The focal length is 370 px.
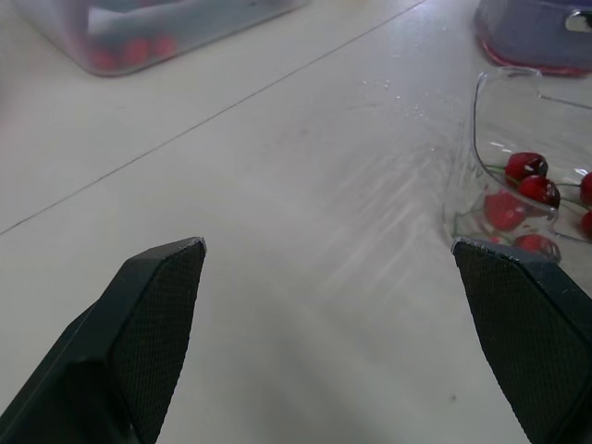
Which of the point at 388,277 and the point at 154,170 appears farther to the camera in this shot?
the point at 154,170

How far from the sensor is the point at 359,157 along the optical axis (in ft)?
1.02

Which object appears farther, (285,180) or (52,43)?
(52,43)

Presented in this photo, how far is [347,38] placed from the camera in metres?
0.44

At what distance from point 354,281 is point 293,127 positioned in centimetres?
16.3

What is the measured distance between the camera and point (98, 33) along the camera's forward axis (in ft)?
1.09

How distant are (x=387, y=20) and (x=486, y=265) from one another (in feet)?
1.59

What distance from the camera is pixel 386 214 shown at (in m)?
0.28

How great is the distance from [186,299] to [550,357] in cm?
7.4

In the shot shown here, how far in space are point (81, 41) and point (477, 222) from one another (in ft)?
1.27

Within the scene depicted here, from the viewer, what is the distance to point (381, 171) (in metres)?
0.30

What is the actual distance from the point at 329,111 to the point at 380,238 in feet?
0.49

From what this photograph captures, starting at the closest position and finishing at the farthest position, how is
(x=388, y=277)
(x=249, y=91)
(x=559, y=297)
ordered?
1. (x=559, y=297)
2. (x=388, y=277)
3. (x=249, y=91)

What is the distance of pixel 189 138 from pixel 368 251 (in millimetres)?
183

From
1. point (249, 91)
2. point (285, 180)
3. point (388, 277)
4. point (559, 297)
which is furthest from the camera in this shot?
point (249, 91)

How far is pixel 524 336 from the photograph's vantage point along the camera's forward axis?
0.231ft

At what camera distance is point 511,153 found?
0.32 m

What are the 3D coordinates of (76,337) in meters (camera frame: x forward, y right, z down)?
(0.058, -0.035, 0.019)

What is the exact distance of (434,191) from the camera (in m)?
0.29

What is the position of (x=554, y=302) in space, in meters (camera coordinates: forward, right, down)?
(0.063, 0.045, 0.014)

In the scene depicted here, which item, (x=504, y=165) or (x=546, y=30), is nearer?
(x=504, y=165)

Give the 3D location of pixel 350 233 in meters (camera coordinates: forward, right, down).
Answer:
(0.263, 0.039, 0.009)

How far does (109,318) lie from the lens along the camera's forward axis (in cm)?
6.0
